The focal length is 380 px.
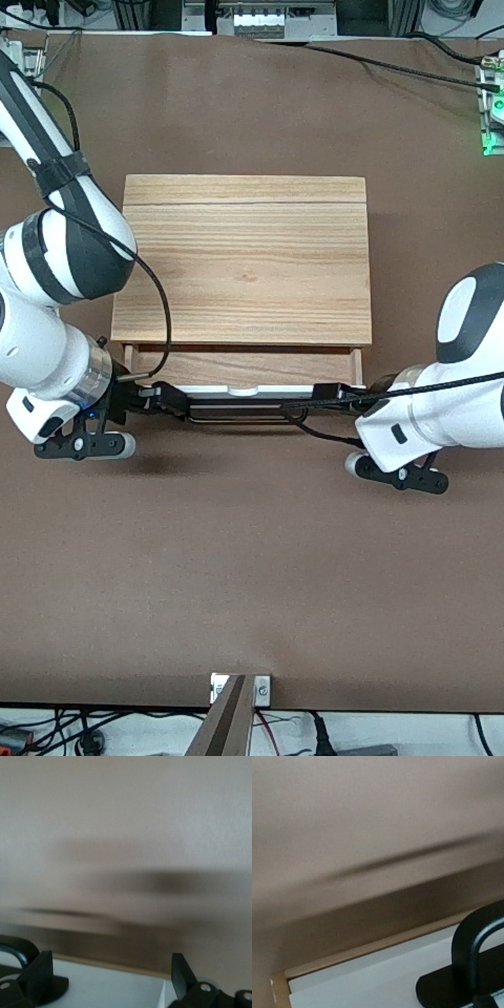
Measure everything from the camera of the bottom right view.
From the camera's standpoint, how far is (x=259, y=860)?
0.28 metres

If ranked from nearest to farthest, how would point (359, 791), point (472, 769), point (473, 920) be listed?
1. point (473, 920)
2. point (359, 791)
3. point (472, 769)

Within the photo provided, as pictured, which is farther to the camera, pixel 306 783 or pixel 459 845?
pixel 459 845

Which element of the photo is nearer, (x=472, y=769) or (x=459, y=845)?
(x=472, y=769)

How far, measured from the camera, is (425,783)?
309 mm

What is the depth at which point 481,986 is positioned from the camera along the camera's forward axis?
0.25 m

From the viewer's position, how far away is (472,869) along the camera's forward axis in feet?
1.18

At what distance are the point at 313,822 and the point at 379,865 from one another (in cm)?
6.8

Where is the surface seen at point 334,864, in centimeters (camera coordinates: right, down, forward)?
(-3.5, -1.4, 30.4)

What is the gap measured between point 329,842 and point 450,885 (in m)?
0.13

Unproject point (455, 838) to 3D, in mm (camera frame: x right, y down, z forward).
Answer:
(69, -40, 340)

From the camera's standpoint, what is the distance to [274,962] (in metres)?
0.31

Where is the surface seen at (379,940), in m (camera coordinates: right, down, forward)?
(0.001, 0.052, 0.345)

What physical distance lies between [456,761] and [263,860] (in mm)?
175

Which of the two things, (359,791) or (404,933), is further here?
(404,933)

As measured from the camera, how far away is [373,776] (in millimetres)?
290

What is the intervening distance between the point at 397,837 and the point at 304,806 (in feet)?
0.27

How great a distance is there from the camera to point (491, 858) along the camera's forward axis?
0.36 m

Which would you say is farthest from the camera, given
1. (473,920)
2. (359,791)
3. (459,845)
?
(459,845)

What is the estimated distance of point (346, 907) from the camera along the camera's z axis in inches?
12.67

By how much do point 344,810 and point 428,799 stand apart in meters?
0.07

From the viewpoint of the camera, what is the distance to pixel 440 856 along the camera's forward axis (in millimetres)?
340

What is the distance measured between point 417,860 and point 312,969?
127mm
